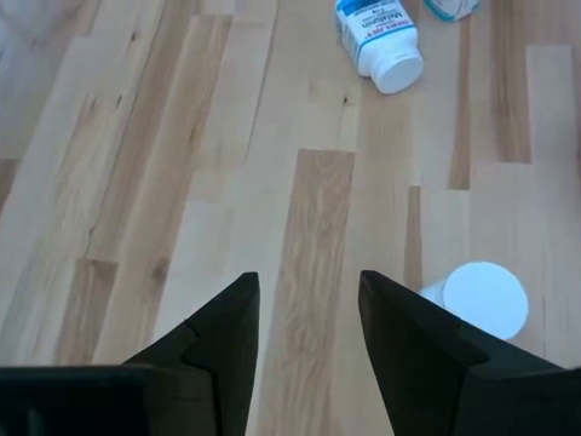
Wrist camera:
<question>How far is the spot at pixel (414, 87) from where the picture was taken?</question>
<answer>33.7 centimeters.</answer>
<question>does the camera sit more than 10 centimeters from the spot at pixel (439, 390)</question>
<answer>No.</answer>
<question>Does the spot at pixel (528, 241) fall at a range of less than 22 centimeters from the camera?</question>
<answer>No.</answer>
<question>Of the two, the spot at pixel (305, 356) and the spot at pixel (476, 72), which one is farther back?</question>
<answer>The spot at pixel (476, 72).</answer>
